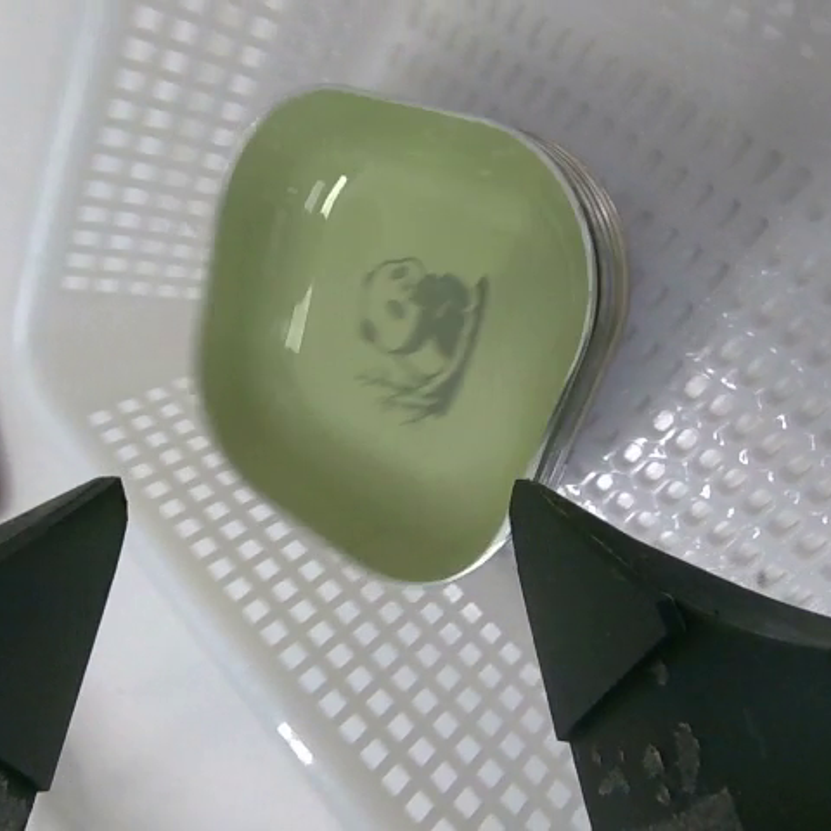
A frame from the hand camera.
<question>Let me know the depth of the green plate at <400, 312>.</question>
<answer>around 255 millimetres</answer>
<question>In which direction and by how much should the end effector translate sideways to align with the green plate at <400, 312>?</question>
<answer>right 27 millimetres</answer>
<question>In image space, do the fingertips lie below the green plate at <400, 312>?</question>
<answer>yes</answer>
